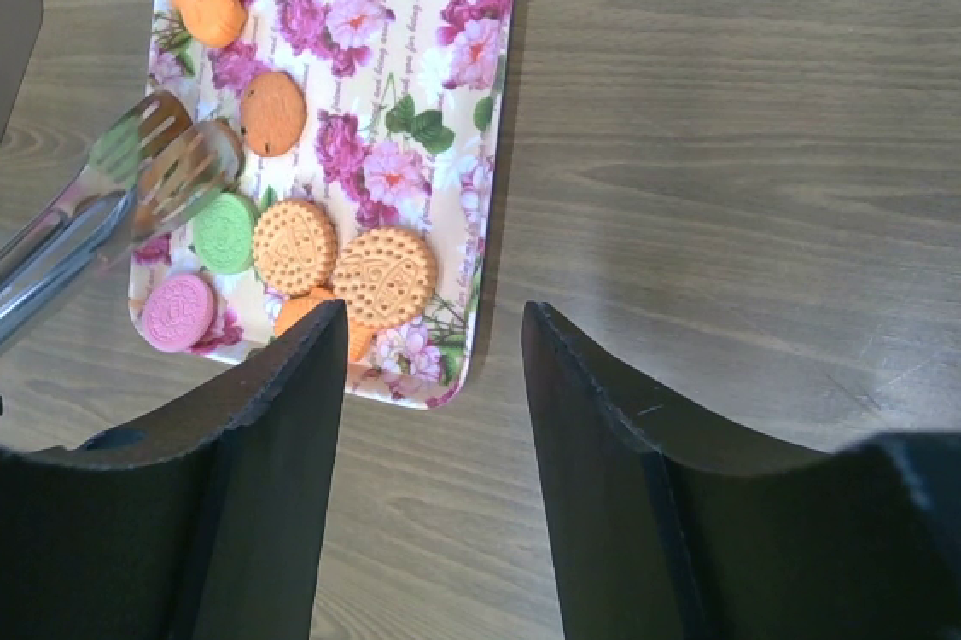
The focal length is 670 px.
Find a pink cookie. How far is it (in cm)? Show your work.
Position in the image: (180, 308)
Edges: (149, 342), (206, 285)
Size in the image = sqrt((206 - 149)**2 + (342 - 285)**2) = 81 px
True size ~ 4.4 cm
Depth = focal length * true size / size in the image = 670 * 4.4 / 81 = 36.4 cm
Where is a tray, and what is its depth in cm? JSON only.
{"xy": [384, 14], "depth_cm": 31.9}
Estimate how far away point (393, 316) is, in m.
0.299
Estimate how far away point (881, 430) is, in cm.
23.6
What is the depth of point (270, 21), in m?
0.349
